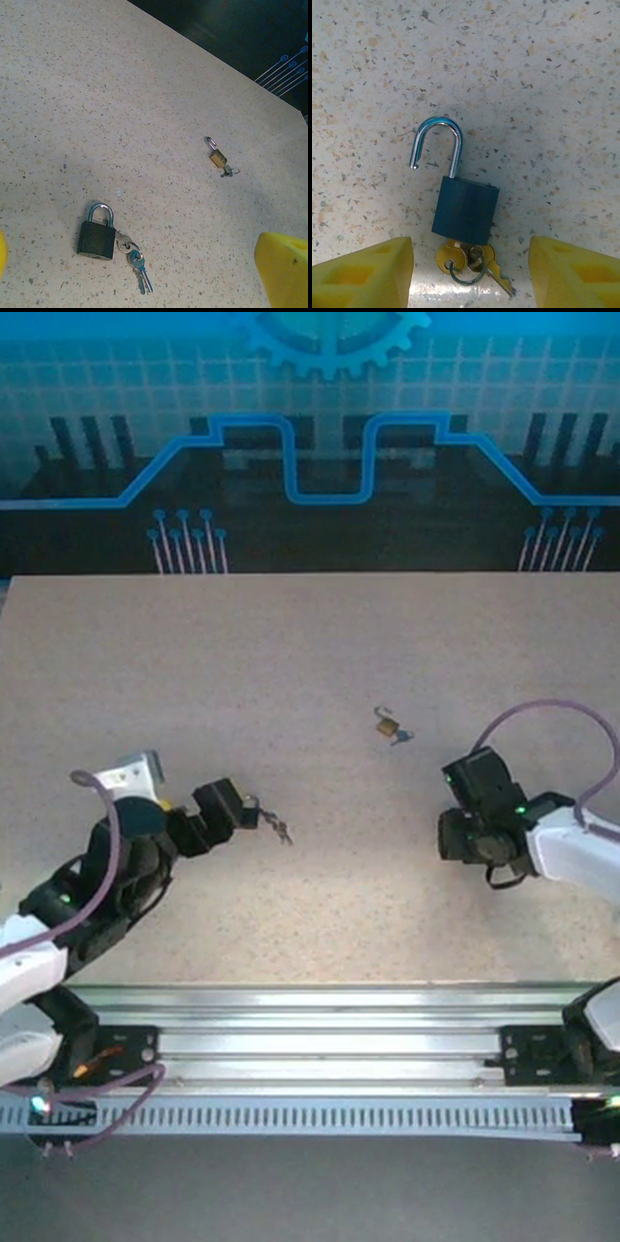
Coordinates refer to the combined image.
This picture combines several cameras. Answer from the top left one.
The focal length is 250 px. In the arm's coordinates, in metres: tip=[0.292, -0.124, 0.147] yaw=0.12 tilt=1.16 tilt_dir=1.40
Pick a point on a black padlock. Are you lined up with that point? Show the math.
Black padlock: at (96, 239)
Where the gripper would land if it went straight down: (32, 283)
Offset right in the image ~ 0.044 m
Offset up in the image ~ 0.037 m
Image right, in the arm's axes = (cos(yaw), sin(yaw)) = (cos(0.12), sin(0.12)) = (0.993, 0.120)
Image up, in the arm's axes = (-sin(yaw), cos(yaw)) = (-0.120, 0.993)
Move = offset right * image right + offset up * image up = 0.044 * (0.993, 0.120) + 0.037 * (-0.120, 0.993) = (0.039, 0.042) m
Target = tip + move = (0.292, -0.124) + (0.039, 0.042) = (0.331, -0.082) m
Length of the move = sqrt(0.039**2 + 0.042**2) = 0.057 m
Lined up (within 0.02 m)? 0.057 >= 0.02, so no
